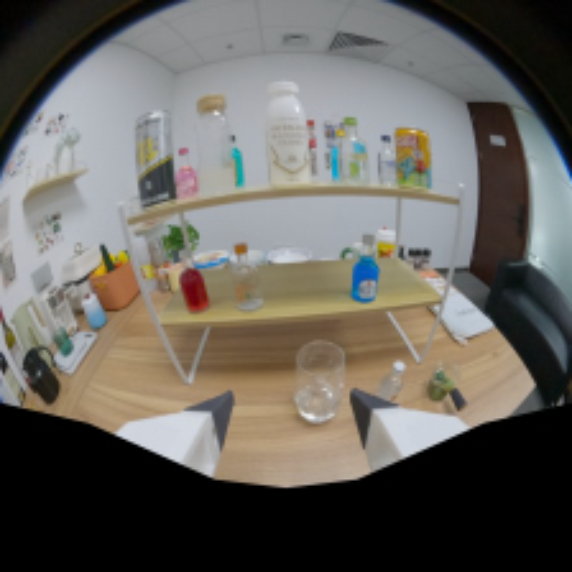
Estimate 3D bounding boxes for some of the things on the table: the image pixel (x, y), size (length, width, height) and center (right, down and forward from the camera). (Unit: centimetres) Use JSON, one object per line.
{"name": "clear drinking glass", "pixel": [320, 366], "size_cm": [6.6, 6.4, 13.5], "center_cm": [4.6, 15.0, 29.5]}

